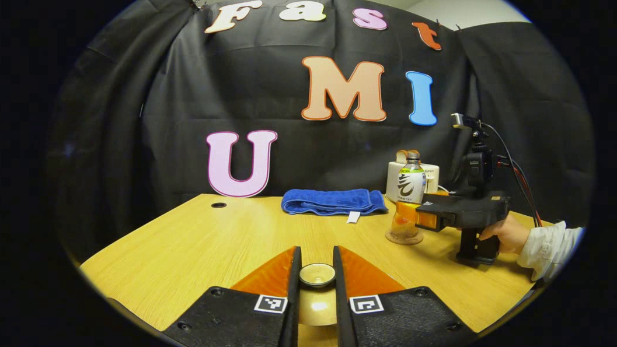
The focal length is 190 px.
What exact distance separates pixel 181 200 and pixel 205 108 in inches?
19.72

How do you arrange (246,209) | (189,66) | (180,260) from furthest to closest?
(189,66) > (246,209) > (180,260)

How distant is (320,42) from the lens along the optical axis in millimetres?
659

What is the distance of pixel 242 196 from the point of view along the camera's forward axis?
2.403 ft

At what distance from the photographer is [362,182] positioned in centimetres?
81.0

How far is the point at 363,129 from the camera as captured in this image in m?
0.76

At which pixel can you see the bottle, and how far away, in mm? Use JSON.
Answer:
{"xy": [409, 198], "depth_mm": 341}

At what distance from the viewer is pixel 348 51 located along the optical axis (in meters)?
0.68

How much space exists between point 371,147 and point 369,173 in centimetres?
13.3

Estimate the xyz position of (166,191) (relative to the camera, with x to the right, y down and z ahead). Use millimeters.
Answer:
(-651, 100, 673)

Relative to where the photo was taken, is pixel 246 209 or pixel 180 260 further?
pixel 246 209

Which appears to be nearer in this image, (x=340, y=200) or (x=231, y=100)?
(x=340, y=200)

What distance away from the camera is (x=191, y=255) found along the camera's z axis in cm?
26.6

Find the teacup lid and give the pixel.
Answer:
(317, 275)

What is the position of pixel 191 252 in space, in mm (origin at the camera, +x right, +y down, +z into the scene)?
(-225, 173, 277)

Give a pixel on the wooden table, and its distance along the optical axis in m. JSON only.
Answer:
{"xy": [208, 251], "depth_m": 0.296}

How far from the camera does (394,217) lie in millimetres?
384

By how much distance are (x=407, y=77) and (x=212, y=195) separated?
1108mm

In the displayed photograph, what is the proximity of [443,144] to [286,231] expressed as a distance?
907 mm

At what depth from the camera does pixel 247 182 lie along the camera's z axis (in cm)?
73.6
